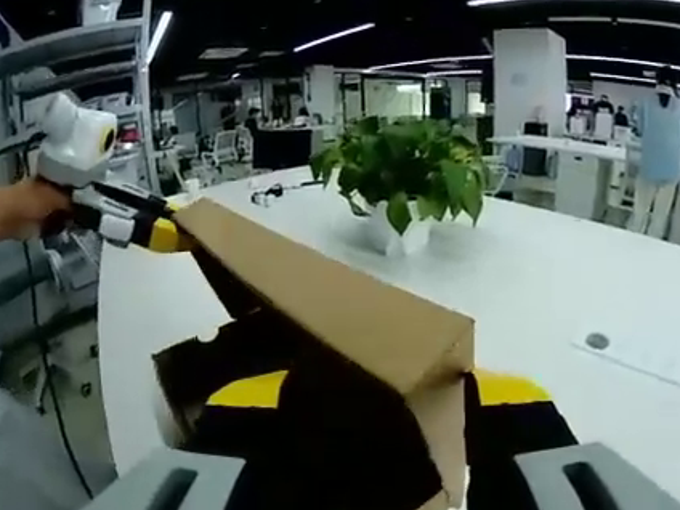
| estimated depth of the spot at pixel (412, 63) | 201.8 inches |
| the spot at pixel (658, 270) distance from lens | 19.8 inches |
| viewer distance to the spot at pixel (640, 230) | 71.2 inches |
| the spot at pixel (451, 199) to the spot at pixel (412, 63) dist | 221.7 inches |
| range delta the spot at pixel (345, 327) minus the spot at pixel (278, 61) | -217.7 inches |
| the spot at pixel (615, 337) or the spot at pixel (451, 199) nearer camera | the spot at pixel (615, 337) |
